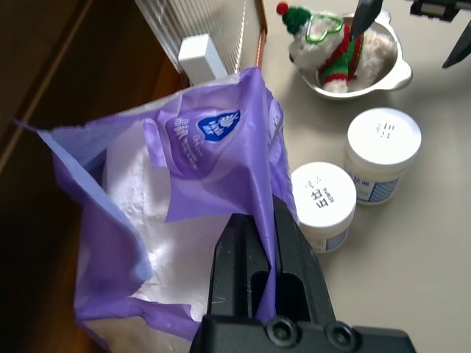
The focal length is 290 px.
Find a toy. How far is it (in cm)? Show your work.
Position in the image: (347, 65)
Opposite edges: (318, 76), (341, 18)
Span in pixels = sqrt((341 - 318)**2 + (76 - 18)**2) = 62 px
True span ~ 6.7 cm
Distance from the camera = focal length * true span / span in pixels = 290 * 6.7 / 62 = 31.3 cm
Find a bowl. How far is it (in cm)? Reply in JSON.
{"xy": [396, 75], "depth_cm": 31.2}
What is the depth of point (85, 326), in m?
0.14
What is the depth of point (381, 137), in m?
0.23
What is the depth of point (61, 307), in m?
0.27
